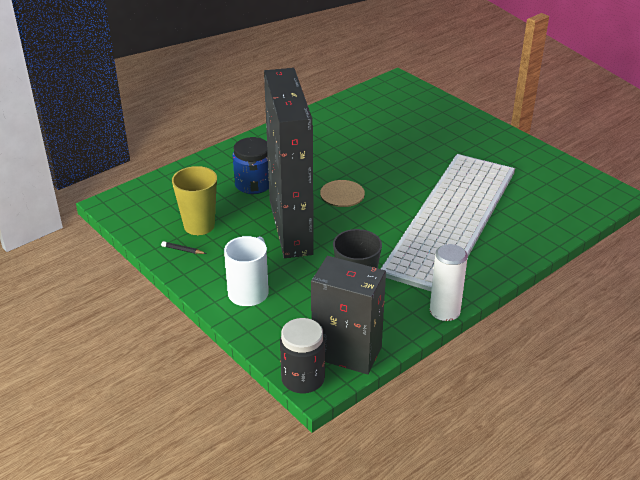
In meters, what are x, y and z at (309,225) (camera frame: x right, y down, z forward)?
(-0.019, -0.027, 1.639)

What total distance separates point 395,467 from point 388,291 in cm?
86.4

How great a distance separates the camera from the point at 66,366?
8.496 feet

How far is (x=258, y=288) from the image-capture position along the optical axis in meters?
1.56

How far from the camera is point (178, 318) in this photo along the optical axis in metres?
2.75

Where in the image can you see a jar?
(302, 355)

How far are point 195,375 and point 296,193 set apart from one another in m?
1.12

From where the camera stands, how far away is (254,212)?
1.79 m

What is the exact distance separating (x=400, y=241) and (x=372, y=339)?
1.078 ft

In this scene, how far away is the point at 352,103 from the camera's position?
2.13 m

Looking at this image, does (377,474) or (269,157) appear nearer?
(269,157)

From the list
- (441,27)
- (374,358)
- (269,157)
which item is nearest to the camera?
(374,358)

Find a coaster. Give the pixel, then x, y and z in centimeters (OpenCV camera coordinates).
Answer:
(342, 193), at (4.6, -9.5, 183.4)

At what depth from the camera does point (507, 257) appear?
1.68 m

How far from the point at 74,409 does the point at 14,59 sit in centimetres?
105.7

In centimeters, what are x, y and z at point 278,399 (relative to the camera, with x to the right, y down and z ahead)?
(-6.6, 25.5, 143.3)

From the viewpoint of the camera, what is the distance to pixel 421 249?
1.67 metres

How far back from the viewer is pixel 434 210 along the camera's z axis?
5.795 feet

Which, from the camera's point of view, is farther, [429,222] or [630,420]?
[630,420]
